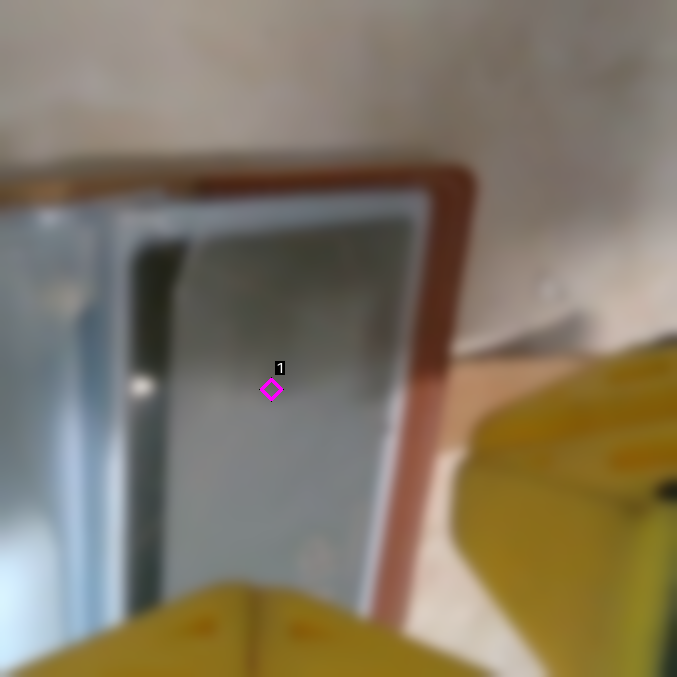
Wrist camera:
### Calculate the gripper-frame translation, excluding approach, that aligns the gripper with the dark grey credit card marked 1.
Right 0.003 metres, up 0.009 metres.

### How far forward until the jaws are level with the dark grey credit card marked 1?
0.040 metres.

